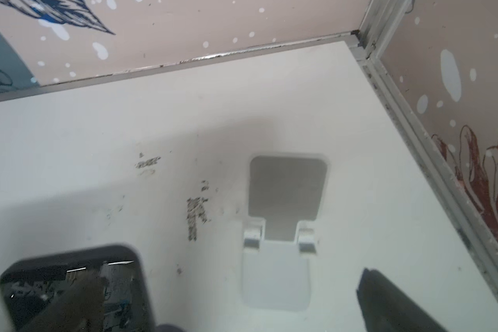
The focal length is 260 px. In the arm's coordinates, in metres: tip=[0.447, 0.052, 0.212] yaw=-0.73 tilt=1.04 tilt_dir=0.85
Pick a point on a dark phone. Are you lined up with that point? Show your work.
Dark phone: pixel (36, 279)
Where the gripper would land if lowered straight down: (234, 302)
Offset right in the picture: about -0.099 m
Offset up in the picture: about 0.005 m
Picture right, in the arm's axes = (cos(yaw), sin(yaw)) = (cos(-0.73), sin(-0.73)) = (0.745, -0.667)
Picture up, in the arm's axes = (-sin(yaw), cos(yaw)) = (0.667, 0.745)
Move = offset right * picture right + offset up * picture up = -0.099 * (0.745, -0.667) + 0.005 * (0.667, 0.745) = (-0.070, 0.070) m
New position = tip + move = (0.447, 0.052) + (-0.070, 0.070) = (0.377, 0.122) m
Distance to move = sqrt((-0.070)^2 + 0.070^2) = 0.099 m
Lined up (within 0.02 m)? 0.099 >= 0.02, so no
